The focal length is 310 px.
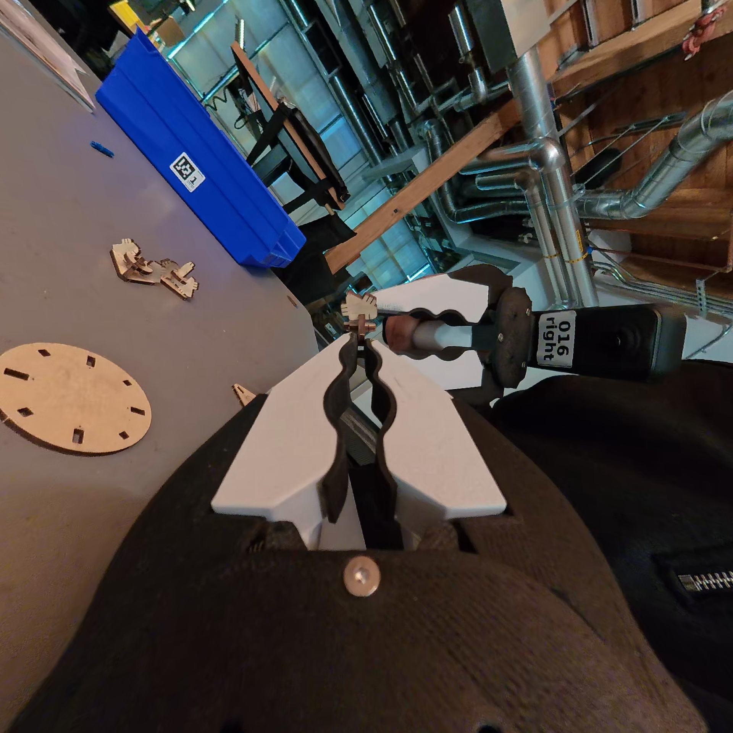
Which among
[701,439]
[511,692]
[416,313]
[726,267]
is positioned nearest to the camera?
[511,692]

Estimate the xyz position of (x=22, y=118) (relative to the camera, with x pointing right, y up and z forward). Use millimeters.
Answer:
(-249, 180, 223)

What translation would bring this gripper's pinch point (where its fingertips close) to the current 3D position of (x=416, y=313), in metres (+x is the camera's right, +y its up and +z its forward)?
(0.027, 0.015, 0.016)

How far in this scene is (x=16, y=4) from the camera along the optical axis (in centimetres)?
36.8

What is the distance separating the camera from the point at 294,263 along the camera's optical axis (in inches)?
80.13

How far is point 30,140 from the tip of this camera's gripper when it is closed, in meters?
0.279

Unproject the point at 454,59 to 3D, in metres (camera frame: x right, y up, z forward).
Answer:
(0.934, 3.259, 3.263)

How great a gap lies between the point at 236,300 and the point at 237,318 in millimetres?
45

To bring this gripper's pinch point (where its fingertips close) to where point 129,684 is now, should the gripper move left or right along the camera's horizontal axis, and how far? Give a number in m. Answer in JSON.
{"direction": "left", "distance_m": 0.030}

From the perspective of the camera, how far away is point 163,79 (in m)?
0.392

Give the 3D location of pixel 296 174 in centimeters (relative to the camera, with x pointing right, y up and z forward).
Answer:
(-46.6, 128.0, 204.7)

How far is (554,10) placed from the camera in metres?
2.361

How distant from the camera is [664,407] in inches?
10.23

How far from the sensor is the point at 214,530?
0.198 feet

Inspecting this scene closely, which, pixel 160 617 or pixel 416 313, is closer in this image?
pixel 160 617

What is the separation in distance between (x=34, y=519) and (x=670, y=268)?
13.097ft

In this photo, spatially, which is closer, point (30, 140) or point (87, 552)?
point (87, 552)

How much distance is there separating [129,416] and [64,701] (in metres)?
0.114

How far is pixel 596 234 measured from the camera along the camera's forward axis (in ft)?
10.144

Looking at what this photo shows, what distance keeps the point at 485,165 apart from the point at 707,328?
2.210 metres

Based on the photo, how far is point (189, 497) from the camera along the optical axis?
0.066 m

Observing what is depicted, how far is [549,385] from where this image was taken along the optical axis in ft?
1.152

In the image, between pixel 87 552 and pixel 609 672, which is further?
pixel 87 552

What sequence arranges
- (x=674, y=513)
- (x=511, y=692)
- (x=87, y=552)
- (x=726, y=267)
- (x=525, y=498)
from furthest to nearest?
(x=726, y=267) > (x=674, y=513) > (x=87, y=552) > (x=525, y=498) > (x=511, y=692)

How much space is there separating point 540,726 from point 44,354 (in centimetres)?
17.5

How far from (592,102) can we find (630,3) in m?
0.573

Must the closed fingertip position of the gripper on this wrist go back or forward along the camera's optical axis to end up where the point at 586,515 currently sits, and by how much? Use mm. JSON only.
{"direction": "forward", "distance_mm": 65}
